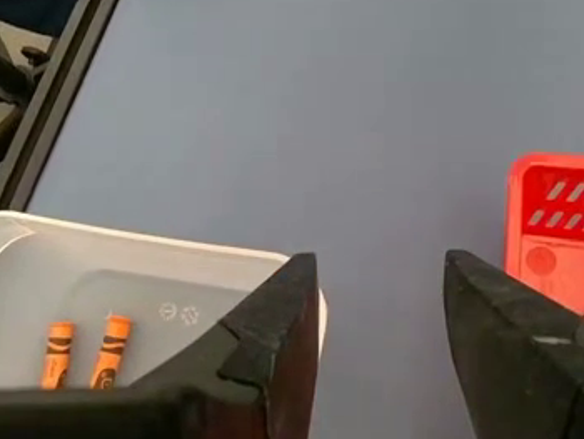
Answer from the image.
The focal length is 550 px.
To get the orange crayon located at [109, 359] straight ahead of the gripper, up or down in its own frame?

down

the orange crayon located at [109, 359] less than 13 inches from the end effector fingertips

yes

